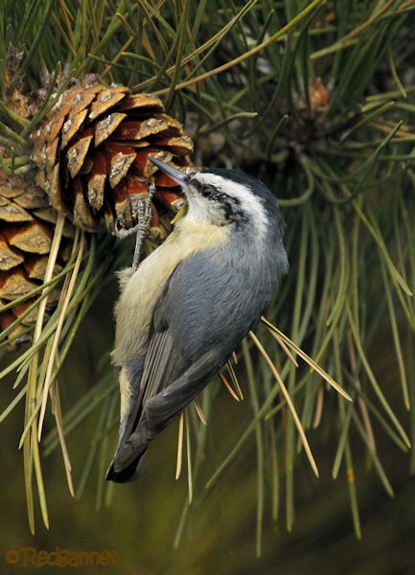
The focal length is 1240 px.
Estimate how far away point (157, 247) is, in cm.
36.4
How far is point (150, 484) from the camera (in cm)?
39.4
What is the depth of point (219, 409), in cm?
41.0
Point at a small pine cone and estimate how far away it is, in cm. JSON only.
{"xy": [109, 156], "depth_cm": 31.9}
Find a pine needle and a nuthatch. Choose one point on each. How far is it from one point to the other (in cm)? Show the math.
Pine needle: pixel (288, 401), depth ≈ 30.7 cm
Nuthatch: pixel (193, 302), depth ≈ 36.5 cm
Offset in the image plane ≈ 3.4 cm
Depth offset = 36.5 − 30.7 = 5.8 cm
Total distance = √(offset in the image plane² + depth offset²) = √(3.4² + 5.8²) = 6.7 cm
